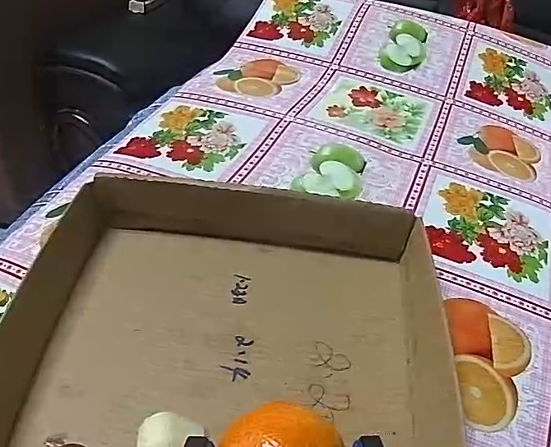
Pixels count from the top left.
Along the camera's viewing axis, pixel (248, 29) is 561mm out.
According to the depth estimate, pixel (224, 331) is 260mm from the camera.
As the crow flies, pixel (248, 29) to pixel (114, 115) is 819mm.
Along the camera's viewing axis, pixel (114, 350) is 246mm out.
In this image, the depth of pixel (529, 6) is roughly 1229mm.
